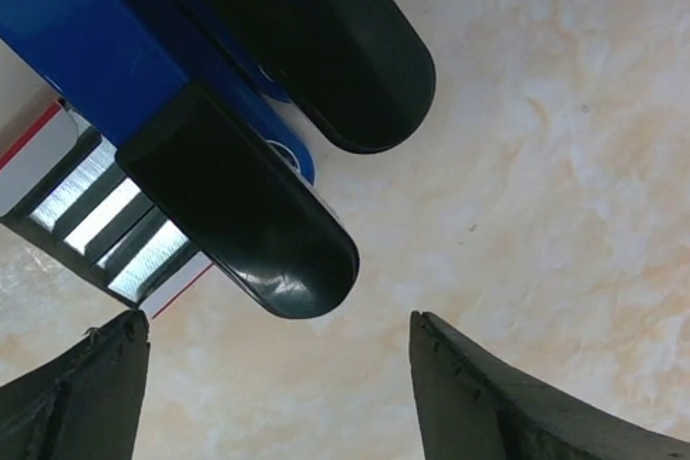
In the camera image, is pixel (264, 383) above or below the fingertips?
Below
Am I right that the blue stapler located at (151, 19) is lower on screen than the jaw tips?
Nope
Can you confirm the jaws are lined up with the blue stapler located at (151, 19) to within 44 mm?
Nope
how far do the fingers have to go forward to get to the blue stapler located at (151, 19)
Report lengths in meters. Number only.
0.036
